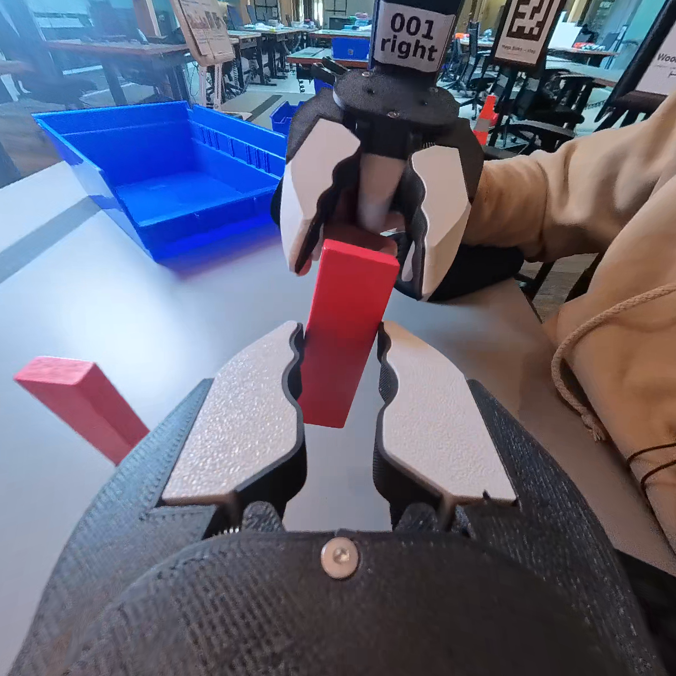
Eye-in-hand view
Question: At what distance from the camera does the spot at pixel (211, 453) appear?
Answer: 7.0 cm

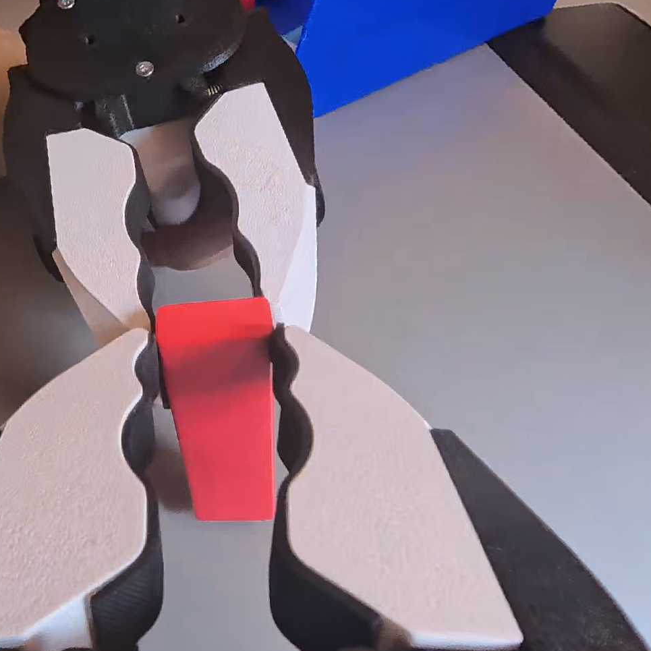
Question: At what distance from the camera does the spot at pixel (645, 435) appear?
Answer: 25.2 cm

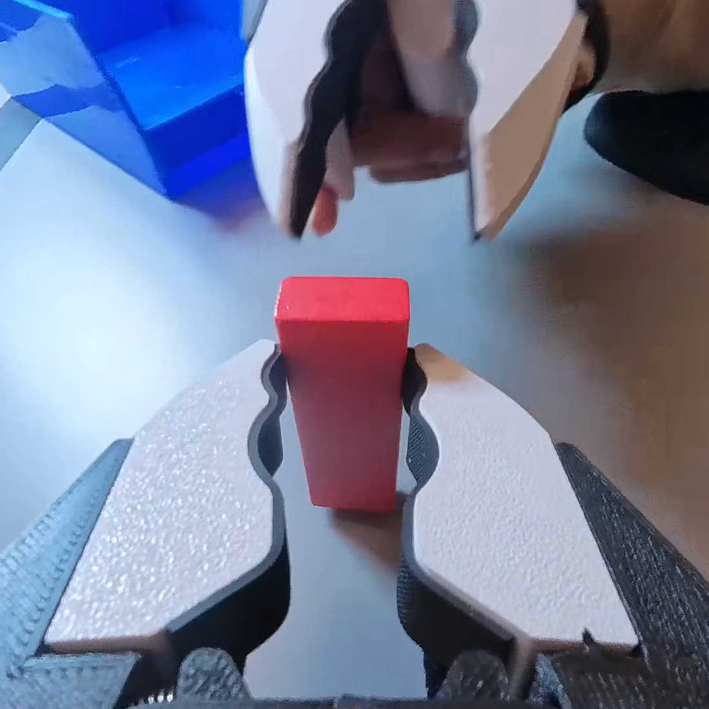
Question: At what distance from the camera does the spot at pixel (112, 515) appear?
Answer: 7.6 cm

